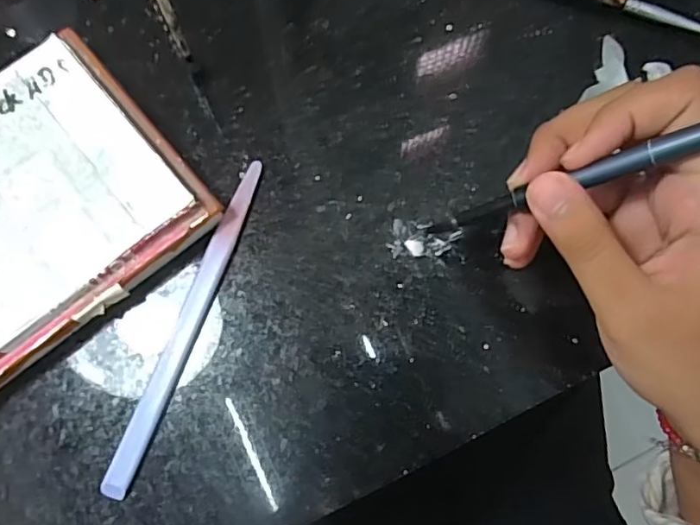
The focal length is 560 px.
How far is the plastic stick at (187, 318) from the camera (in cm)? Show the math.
Edge pixels: (261, 162), (110, 500)
Actual size ≈ 14.6 cm
Size in pixels = √((261 − 110)² + (500 − 162)²) = 370 px
Distance from the camera = focal length × actual size ÷ size in pixels = 560 × 14.6 ÷ 370 = 22.1 cm
